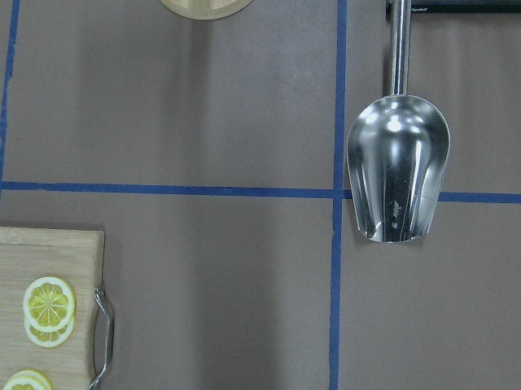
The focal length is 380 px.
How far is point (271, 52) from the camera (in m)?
0.43
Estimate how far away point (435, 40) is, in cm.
40.9
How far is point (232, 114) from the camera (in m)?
0.43
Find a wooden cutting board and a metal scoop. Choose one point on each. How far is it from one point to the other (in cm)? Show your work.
Wooden cutting board: at (33, 253), depth ≈ 41.9 cm
Metal scoop: at (399, 140), depth ≈ 35.6 cm
Gap in the image plane ≈ 40.2 cm
Depth gap = 41.9 − 35.6 = 6.3 cm
Total distance = √(gap in the image plane² + depth gap²) = √(40.2² + 6.3²) = 40.7 cm
